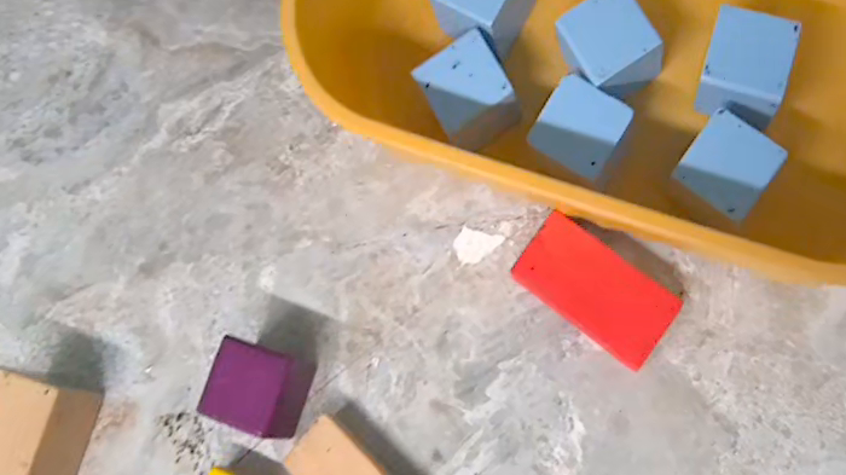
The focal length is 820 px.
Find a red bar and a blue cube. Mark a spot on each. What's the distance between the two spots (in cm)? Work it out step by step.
Red bar: at (584, 281), depth ≈ 31.4 cm
Blue cube: at (608, 39), depth ≈ 31.0 cm
Gap in the image plane ≈ 8.6 cm
Depth gap = 31.4 - 31.0 = 0.4 cm
Distance = √(gap in the image plane² + depth gap²) = √(8.6² + 0.4²) = 8.6 cm
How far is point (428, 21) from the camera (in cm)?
35.3
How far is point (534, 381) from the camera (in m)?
0.319
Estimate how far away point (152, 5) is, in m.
0.373
